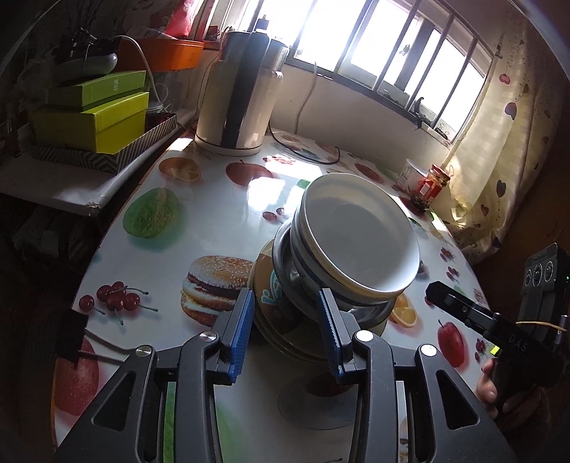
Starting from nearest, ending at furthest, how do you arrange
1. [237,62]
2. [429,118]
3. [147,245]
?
[147,245], [237,62], [429,118]

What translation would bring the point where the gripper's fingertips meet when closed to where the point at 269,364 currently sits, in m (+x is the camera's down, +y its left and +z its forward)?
(0.074, 0.012, 0.039)

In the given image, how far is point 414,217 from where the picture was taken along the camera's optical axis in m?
0.482

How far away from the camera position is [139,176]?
31.8cm

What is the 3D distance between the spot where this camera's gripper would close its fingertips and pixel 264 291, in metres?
0.057

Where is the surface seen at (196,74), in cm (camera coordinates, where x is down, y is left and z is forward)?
(-48.0, 25.3, 46.8)

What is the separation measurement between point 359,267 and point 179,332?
0.545 ft

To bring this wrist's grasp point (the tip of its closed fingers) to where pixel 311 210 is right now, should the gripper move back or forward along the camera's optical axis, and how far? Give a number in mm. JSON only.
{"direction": "forward", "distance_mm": 45}

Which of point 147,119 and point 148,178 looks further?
point 147,119

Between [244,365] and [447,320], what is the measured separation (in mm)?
328

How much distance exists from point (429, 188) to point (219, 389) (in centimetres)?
61.9

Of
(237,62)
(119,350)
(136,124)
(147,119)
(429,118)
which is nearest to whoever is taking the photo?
(119,350)

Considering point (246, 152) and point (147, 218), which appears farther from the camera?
point (246, 152)

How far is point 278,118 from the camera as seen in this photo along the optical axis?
0.596 m

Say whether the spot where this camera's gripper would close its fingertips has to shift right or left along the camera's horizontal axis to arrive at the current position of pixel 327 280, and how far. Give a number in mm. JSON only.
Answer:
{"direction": "right", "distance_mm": 28}

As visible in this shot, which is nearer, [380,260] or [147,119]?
[380,260]

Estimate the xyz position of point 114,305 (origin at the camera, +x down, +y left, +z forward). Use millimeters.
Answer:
(61, 155, 151)

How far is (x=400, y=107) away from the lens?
558 mm

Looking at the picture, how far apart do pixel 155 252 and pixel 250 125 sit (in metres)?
0.277

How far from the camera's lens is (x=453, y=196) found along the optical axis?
597 millimetres

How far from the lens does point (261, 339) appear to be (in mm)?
184

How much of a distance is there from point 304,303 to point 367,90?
675mm

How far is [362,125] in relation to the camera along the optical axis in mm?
609

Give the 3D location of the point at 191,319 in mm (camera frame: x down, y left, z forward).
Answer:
(72, 82, 174)

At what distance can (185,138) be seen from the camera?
0.387 m

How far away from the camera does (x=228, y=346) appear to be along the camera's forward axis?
0.073m

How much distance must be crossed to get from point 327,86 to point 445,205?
0.568 meters
